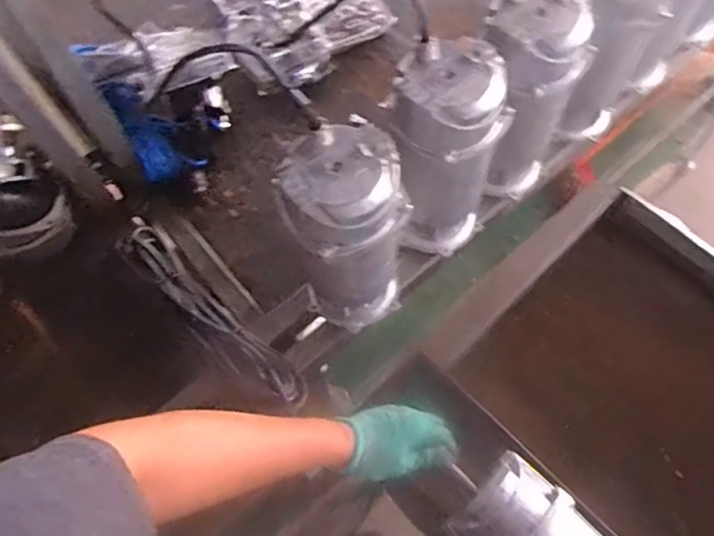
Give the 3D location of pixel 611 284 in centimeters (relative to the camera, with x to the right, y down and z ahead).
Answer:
(45.4, 3.0, 100.1)

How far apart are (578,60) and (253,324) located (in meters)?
0.56

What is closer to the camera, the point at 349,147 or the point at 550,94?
the point at 349,147

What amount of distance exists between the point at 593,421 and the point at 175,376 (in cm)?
72.9

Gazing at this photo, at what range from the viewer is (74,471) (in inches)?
15.44

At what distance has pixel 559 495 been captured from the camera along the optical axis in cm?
60.7

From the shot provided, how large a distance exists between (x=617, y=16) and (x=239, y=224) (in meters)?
0.60

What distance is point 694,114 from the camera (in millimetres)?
1884

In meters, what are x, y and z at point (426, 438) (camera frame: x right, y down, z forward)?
(0.080, 0.195, 0.650)

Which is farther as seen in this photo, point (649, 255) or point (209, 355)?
point (649, 255)

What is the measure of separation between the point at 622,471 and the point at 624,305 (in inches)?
11.39

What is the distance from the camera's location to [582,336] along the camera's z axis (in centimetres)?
102.9

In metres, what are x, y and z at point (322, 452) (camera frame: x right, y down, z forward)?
(-0.036, 0.196, 0.603)

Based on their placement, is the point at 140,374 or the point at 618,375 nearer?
the point at 140,374

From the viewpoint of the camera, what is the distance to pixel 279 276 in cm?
89.5

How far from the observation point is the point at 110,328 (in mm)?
793

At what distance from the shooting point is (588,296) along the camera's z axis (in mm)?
1019

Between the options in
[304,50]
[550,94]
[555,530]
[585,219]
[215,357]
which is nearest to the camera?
[555,530]

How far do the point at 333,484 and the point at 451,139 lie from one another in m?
0.40

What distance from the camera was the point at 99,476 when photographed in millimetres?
403

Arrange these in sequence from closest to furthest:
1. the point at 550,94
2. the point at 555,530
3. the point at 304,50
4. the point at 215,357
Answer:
the point at 555,530 < the point at 550,94 < the point at 215,357 < the point at 304,50

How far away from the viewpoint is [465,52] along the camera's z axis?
0.64 meters

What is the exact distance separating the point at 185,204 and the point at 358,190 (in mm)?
449
